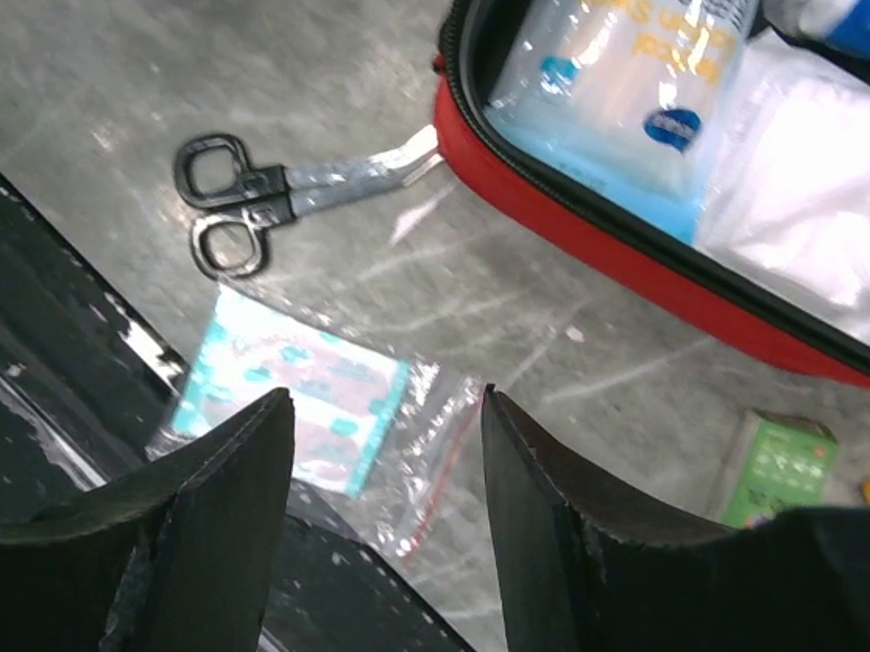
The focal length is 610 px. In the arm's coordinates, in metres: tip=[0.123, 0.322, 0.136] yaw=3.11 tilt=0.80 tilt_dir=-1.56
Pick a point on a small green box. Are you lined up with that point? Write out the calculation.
Small green box: pixel (783, 464)
Spot straight below the gripper: (412, 347)
Offset right in the image: about 0.158 m
Offset up in the image: about -0.047 m
Image right, in the arm's axes = (cos(yaw), sin(yaw)) = (cos(3.11), sin(3.11)) = (-1.000, 0.032)
Image up, in the arm's axes = (-sin(yaw), cos(yaw)) = (-0.032, -1.000)
Move = offset right * image right + offset up * image up = 0.158 * (-1.000, 0.032) + (-0.047) * (-0.032, -1.000) = (-0.156, 0.052) m
New position = tip + move = (0.123, 0.322) + (-0.156, 0.052) = (-0.033, 0.374) m
Distance to move = sqrt((-0.156)^2 + 0.052^2) = 0.164 m
Lined up (within 0.02 m)? 0.164 >= 0.02, so no
